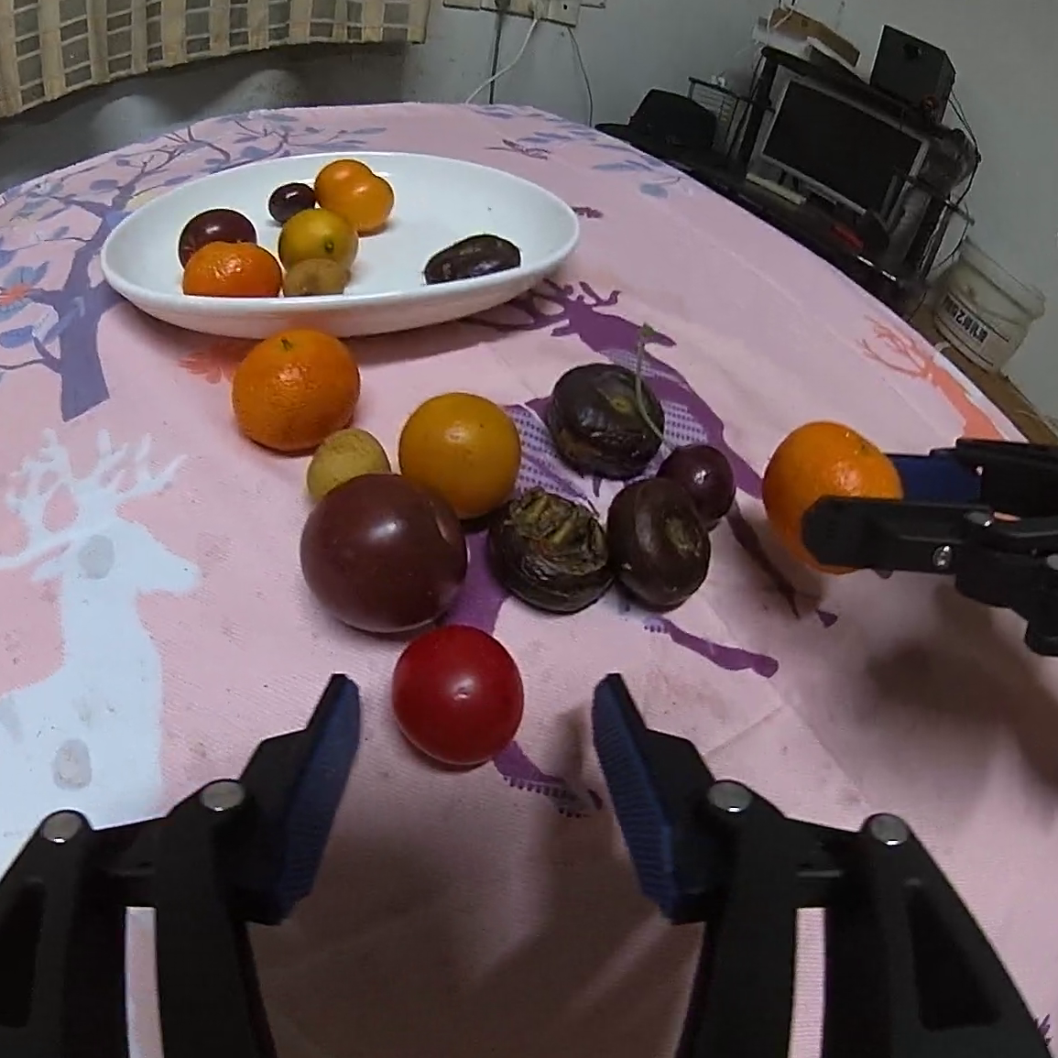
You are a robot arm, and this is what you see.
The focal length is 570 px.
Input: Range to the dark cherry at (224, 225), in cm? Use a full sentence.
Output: Seen from the camera, the dark cherry at (224, 225) lies at a depth of 21.6 cm.
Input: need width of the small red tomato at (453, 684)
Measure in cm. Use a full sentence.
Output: The physical width of the small red tomato at (453, 684) comes out to 2.9 cm.
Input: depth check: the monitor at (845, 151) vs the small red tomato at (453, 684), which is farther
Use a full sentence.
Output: Of the pair the monitor at (845, 151) and the small red tomato at (453, 684), the one farther out is the monitor.
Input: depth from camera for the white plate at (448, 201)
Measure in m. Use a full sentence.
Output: The white plate at (448, 201) has a depth from the camera of 0.327 m.
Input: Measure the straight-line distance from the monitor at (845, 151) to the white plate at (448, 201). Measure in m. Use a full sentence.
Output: The distance separating the monitor at (845, 151) and the white plate at (448, 201) is roughly 1.364 m.
